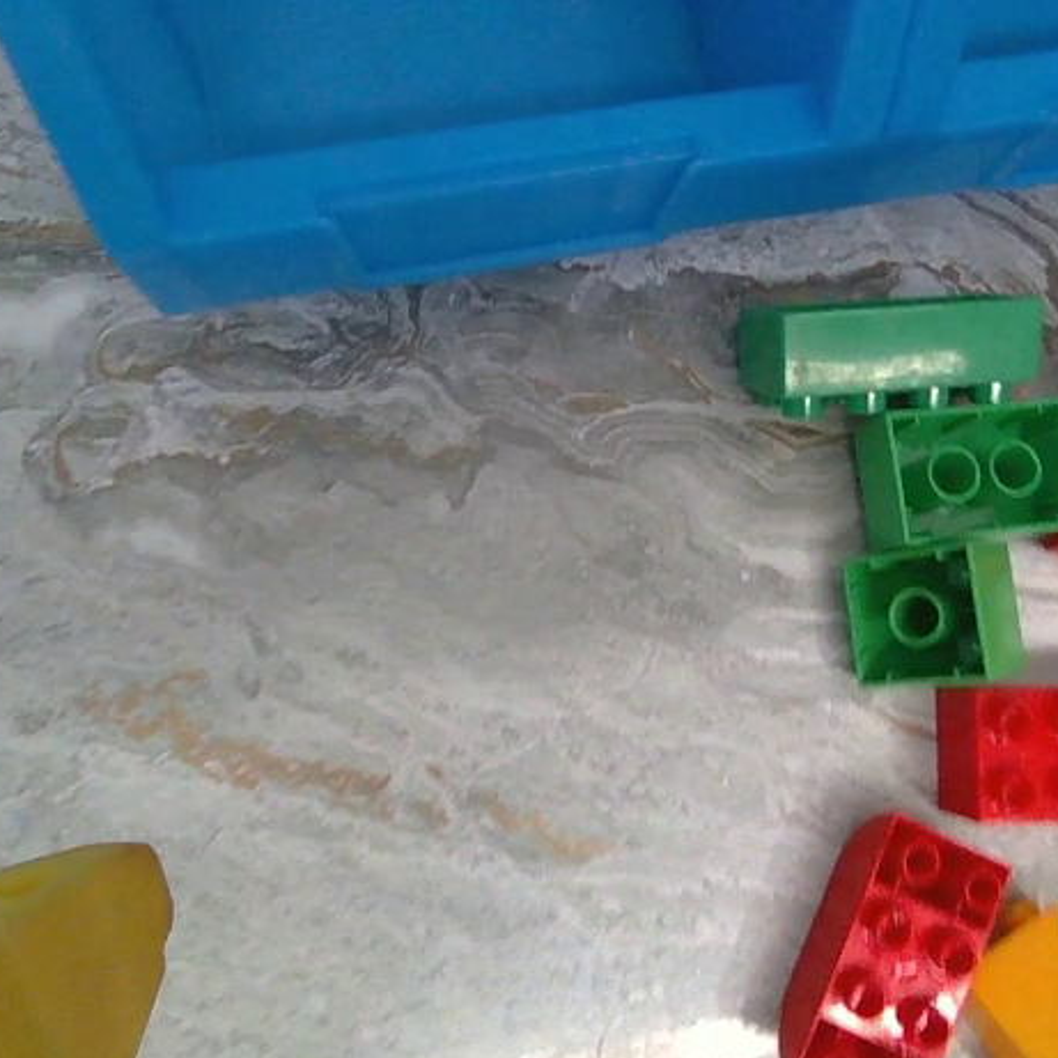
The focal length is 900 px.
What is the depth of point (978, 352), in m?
0.205
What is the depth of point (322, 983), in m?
0.202
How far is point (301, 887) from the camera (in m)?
0.204
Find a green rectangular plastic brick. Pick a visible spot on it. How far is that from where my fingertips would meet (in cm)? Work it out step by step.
Where the fingertips would meet: pixel (613, 890), depth ≈ 9.3 cm
Green rectangular plastic brick: pixel (935, 609), depth ≈ 21.3 cm
Ahead = object depth − fingertip depth = 21.3 − 9.3 = 12.0 cm
Right of the fingertips ≈ 7.8 cm
Down from the fingertips ≈ -2.1 cm
Distance = √(ahead² + right² + down²) = √(12.0² + 7.8² + (-2.1)²) = 14.5 cm
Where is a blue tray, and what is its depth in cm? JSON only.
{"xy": [765, 90], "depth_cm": 18.0}
